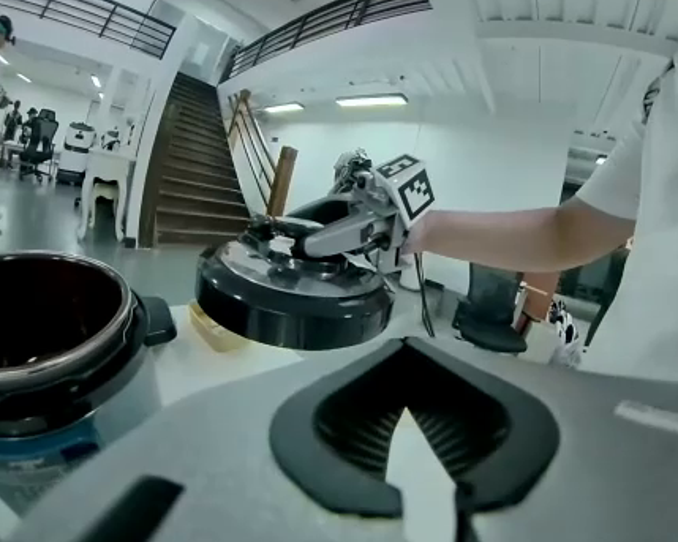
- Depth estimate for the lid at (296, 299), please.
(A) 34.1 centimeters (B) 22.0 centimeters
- (B) 22.0 centimeters
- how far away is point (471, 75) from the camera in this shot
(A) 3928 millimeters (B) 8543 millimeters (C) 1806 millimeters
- (C) 1806 millimeters
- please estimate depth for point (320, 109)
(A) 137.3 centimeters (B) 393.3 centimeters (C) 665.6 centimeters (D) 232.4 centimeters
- (B) 393.3 centimeters
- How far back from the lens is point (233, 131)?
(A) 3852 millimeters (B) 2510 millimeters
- (A) 3852 millimeters
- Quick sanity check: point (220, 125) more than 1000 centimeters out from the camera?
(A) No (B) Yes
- (A) No
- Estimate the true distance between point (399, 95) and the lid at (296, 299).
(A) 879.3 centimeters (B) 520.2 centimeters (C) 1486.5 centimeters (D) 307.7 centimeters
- (D) 307.7 centimeters
